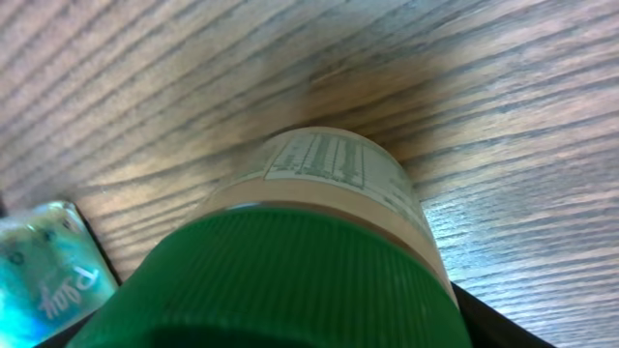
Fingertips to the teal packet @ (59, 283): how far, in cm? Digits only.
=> 10.2
